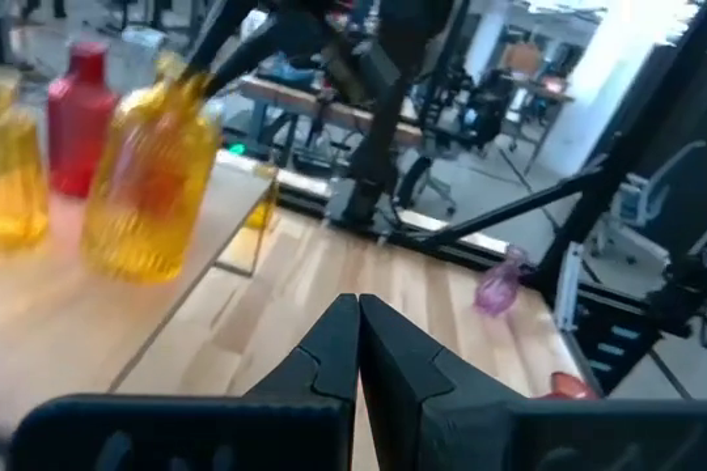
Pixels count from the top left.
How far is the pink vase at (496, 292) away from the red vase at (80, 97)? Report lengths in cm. In the real scene, the pink vase at (496, 292) and the red vase at (80, 97) are separated by 59.6 centimeters, point to point.
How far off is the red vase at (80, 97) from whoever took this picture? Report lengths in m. The red vase at (80, 97) is at a depth of 0.322 meters.
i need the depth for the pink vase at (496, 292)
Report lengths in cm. The camera is separated from the pink vase at (496, 292) by 65.7 centimeters.
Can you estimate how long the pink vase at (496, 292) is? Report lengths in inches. In real life, the pink vase at (496, 292) is about 4.6 inches long.
